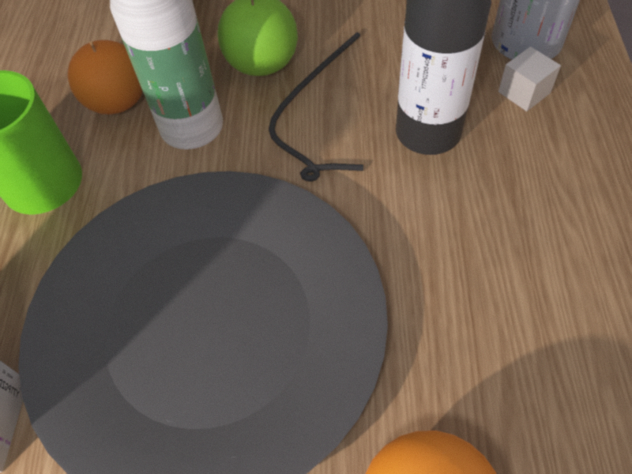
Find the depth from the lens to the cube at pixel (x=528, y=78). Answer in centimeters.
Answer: The depth of the cube at pixel (x=528, y=78) is 54.2cm.
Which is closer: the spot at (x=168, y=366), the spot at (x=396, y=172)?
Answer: The nearer to the camera, of the spot at (x=168, y=366) and the spot at (x=396, y=172), is the spot at (x=168, y=366).
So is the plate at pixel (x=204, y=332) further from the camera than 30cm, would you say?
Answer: yes
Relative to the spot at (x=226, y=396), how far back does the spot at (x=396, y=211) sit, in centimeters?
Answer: The range offset of the spot at (x=396, y=211) beyond the spot at (x=226, y=396) is 8.0cm.
